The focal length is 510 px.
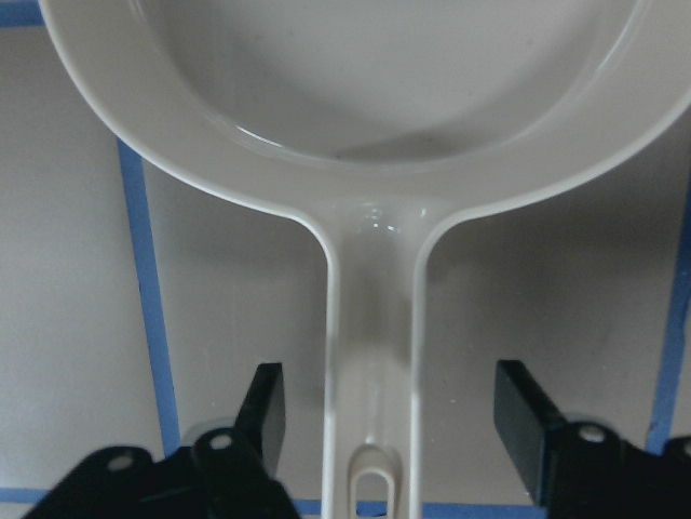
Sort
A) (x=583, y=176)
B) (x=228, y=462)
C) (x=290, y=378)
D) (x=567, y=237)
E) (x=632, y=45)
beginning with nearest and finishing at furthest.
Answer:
1. (x=228, y=462)
2. (x=583, y=176)
3. (x=632, y=45)
4. (x=567, y=237)
5. (x=290, y=378)

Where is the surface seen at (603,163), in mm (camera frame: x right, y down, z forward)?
(69, -26, 140)

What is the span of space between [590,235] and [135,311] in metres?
0.204

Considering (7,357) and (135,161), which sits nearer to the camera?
(135,161)

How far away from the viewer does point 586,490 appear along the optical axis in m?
0.096

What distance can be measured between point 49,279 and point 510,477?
0.774 feet

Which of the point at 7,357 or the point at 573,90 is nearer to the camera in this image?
the point at 573,90

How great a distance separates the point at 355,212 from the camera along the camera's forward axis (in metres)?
0.167

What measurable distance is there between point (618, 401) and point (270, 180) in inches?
7.32

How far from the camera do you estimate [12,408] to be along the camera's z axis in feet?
0.815

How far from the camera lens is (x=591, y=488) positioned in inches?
3.77

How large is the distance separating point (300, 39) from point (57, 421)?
0.214 meters

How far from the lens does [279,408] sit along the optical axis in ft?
0.451

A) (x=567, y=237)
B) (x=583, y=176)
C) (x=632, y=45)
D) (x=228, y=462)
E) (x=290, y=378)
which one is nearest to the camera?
(x=228, y=462)

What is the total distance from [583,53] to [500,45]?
3.1 centimetres

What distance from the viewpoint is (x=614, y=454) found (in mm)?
99

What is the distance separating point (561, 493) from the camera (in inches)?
3.85

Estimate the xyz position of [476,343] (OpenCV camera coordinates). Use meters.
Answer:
(0.055, 0.038, 0.228)

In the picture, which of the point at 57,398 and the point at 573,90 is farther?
the point at 57,398

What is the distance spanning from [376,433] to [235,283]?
0.311ft

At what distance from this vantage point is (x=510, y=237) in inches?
8.44

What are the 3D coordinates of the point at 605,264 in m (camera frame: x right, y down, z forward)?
(0.107, 0.003, 0.215)

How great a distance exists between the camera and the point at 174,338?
0.234 metres
